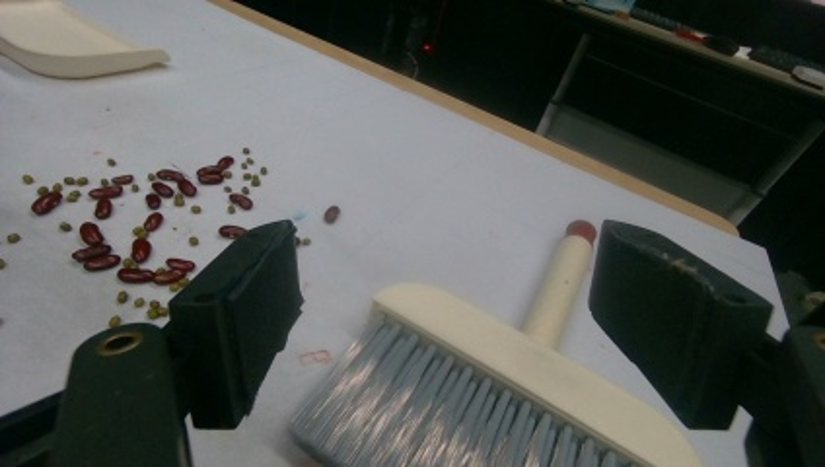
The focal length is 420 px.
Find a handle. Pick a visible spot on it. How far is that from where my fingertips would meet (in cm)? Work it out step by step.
Where the fingertips would meet: at (445, 258), depth: about 11.2 cm
Handle: at (565, 273), depth: about 27.2 cm
Ahead = object depth - fingertip depth = 27.2 - 11.2 = 16.0 cm
Right of the fingertips: about 9.0 cm
Down from the fingertips: about 1.9 cm
Distance = sqrt(ahead^2 + right^2 + down^2) = sqrt(16.0^2 + 9.0^2 + 1.9^2) = 18.5 cm
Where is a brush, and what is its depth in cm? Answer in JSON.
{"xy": [450, 392], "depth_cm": 19.2}
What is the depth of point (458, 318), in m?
0.217
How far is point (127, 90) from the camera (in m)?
0.345
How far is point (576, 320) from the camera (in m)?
0.265
